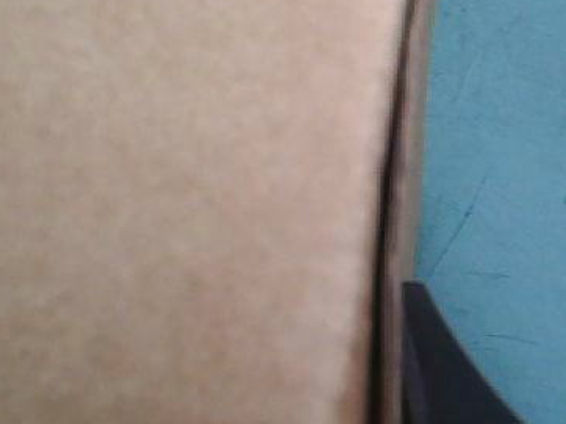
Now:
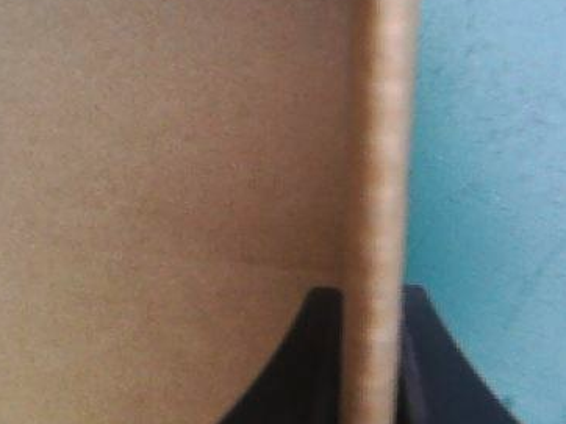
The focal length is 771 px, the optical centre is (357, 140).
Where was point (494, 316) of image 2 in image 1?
[549, 126]
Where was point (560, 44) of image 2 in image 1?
out of view
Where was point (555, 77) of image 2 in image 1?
out of view
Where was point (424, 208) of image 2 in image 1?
[479, 39]
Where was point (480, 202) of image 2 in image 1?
[528, 31]
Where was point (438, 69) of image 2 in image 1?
out of view
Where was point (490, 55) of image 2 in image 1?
out of view
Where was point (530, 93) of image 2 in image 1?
out of view
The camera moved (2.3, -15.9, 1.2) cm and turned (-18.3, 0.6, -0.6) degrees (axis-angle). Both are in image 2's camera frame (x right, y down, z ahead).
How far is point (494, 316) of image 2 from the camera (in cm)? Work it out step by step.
Same point in image 1: (549, 126)
Lens distortion: small
Without the rotation = (549, 126) rotated by (18.3, -0.6, 0.6) degrees = (553, -128)
Shift in y = -128 − 316 = -444 px
Pixels from centre = -128 − 140 = -268 px
Depth = (focal length × move down − pixels from centre × move ahead) / shift = (771 × (-15.9) − (-268) × 1.2) / (-444) = (-12258.9 − (-321.6)) / (-444) = -11937.3 / (-444) = 26.9 cm
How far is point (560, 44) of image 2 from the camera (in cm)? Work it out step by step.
Same point in image 1: out of view, so can't triangulate
Depth by eye ≈ 26.2 cm
